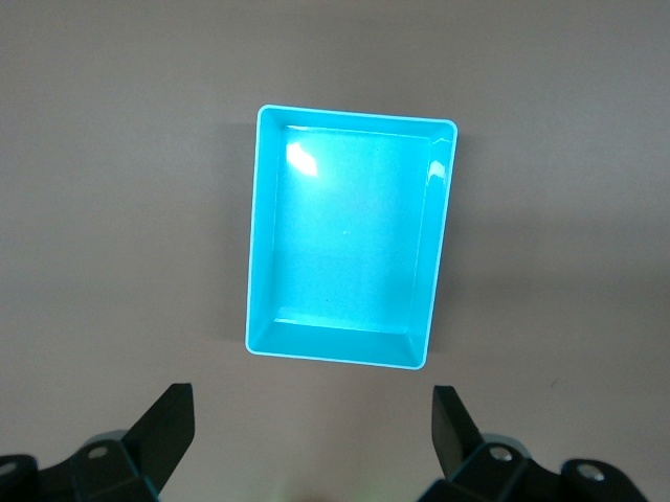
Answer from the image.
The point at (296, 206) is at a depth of 606 mm.
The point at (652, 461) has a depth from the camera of 671 mm.
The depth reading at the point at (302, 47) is 565 mm.
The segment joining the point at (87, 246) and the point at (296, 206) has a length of 334 mm.
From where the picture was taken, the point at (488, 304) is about 628 mm away.
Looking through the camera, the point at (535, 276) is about 618 mm away.
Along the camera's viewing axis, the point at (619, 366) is 641 mm out.
